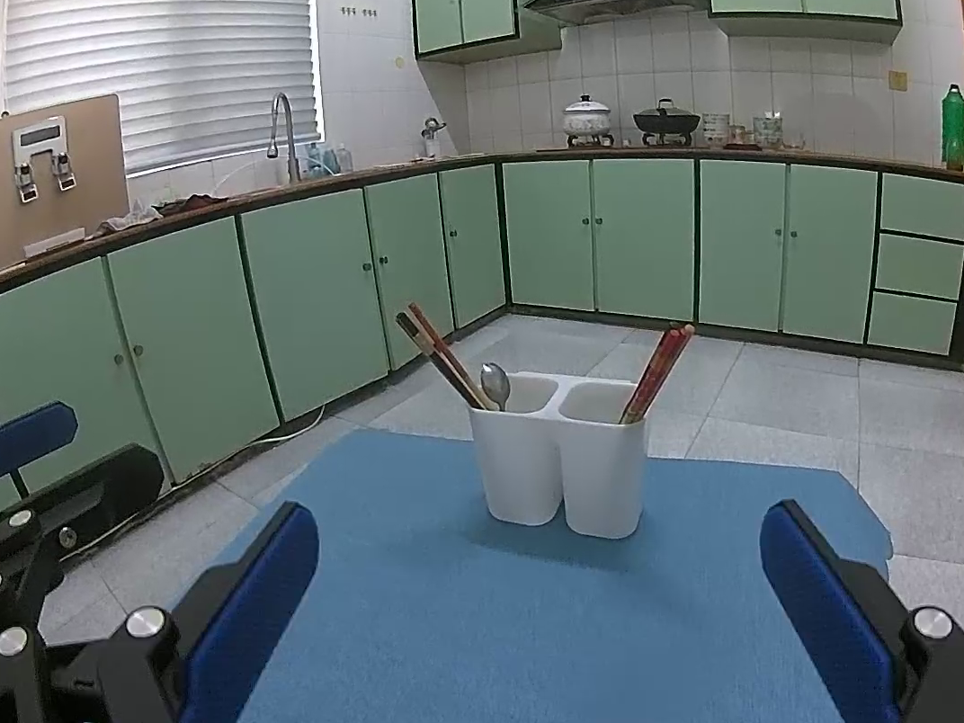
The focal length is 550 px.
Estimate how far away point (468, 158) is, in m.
2.322
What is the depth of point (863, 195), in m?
1.711
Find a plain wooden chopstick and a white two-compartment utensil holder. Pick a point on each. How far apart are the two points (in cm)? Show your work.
Plain wooden chopstick: at (486, 404), depth ≈ 45.4 cm
White two-compartment utensil holder: at (561, 441), depth ≈ 43.1 cm
Gap in the image plane ≈ 6.7 cm
Depth gap = 45.4 - 43.1 = 2.3 cm
Straight-line distance = √(gap in the image plane² + depth gap²) = √(6.7² + 2.3²) = 7.1 cm
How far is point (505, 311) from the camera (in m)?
2.703
